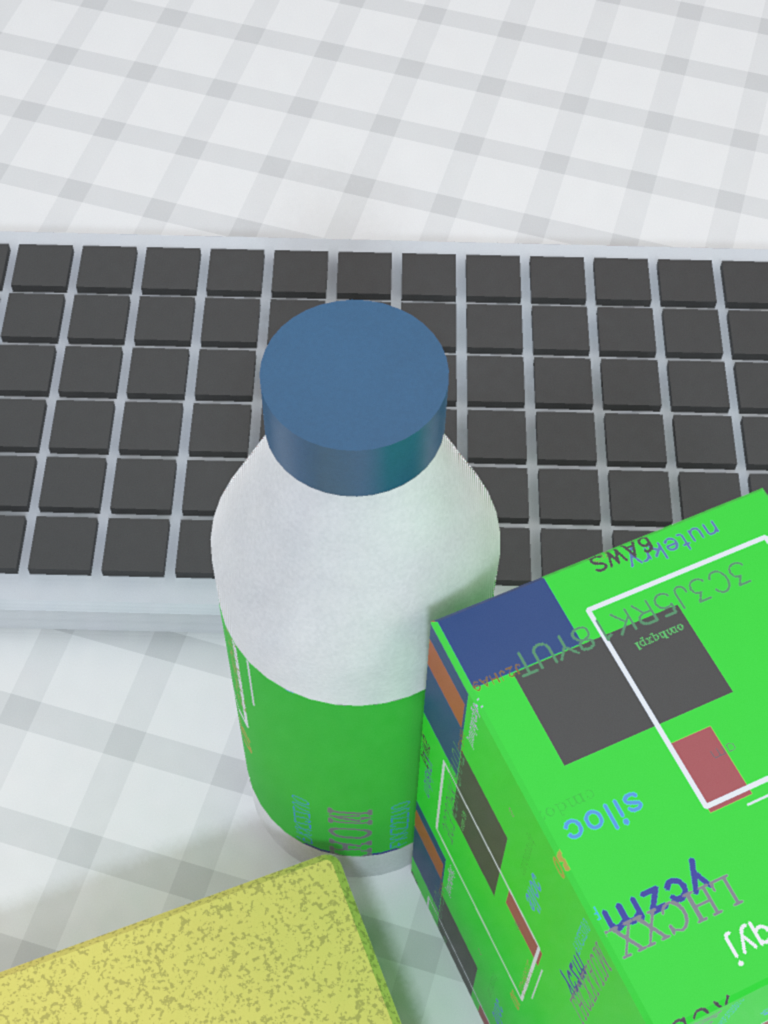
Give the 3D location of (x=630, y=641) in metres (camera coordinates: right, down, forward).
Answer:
(0.041, 0.022, 0.251)

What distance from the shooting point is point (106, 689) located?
1.272 ft

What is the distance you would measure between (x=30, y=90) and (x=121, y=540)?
0.638 feet

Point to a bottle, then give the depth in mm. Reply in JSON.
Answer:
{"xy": [346, 577], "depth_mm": 254}

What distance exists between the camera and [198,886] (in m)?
0.360

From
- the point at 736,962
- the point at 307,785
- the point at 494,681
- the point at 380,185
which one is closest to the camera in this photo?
the point at 736,962

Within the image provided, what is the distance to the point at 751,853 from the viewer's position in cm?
23.2

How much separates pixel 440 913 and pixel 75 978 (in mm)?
83

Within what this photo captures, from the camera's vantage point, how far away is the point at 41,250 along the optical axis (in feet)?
1.460

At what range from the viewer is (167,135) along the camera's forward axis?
1.623 ft

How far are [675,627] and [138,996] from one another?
0.476ft

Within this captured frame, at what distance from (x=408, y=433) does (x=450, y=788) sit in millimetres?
85

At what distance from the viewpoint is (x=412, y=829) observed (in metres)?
0.343

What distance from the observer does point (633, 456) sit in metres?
0.408

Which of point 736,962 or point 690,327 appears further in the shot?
point 690,327

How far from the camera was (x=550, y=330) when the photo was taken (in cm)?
43.1

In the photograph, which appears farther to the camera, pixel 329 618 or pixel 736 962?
pixel 329 618

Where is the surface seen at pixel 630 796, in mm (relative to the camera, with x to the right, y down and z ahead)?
(39, 45, 236)
